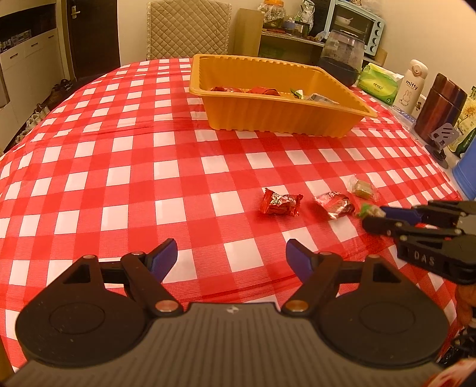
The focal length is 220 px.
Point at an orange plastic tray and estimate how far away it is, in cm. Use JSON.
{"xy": [285, 113], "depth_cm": 27.5}
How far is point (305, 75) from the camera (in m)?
0.41
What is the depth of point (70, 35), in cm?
178.4
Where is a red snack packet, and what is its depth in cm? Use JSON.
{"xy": [273, 204], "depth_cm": 20.1}
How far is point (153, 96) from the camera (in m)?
0.36
